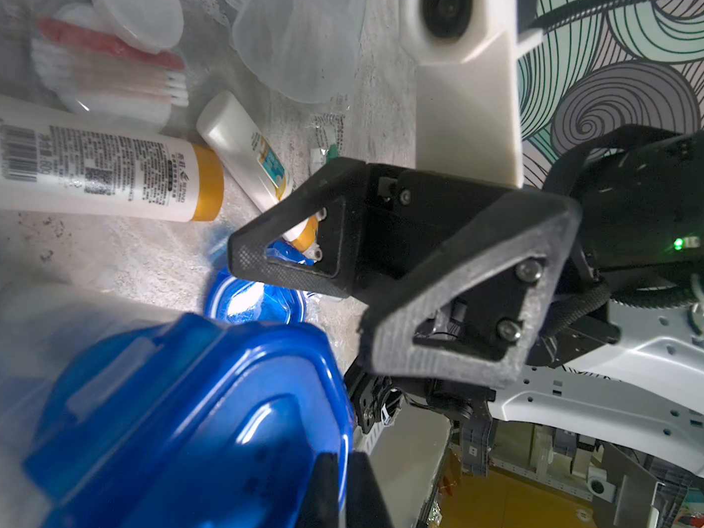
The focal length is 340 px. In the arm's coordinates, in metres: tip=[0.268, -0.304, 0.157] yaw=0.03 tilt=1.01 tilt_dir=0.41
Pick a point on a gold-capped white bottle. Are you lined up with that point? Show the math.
Gold-capped white bottle: pixel (58, 163)
Spot straight below the gripper: (105, 353)
Error right in the picture ~ -0.019 m
Error up in the picture ~ 0.086 m
Picture right, in the arm's axes = (cos(yaw), sin(yaw)) = (cos(0.03), sin(0.03)) = (1.000, 0.030)
Picture up, in the arm's axes = (-sin(yaw), cos(yaw)) = (-0.030, 1.000)
Move = error right * picture right + error up * picture up = -0.019 * (1.000, 0.030) + 0.086 * (-0.030, 1.000) = (-0.022, 0.085) m
Goal = tip + move = (0.268, -0.304) + (-0.022, 0.085) = (0.246, -0.219) m
Distance to move = sqrt((-0.022)**2 + 0.085**2) = 0.088 m
Lined up (within 0.02 m)? 0.088 >= 0.02, so no
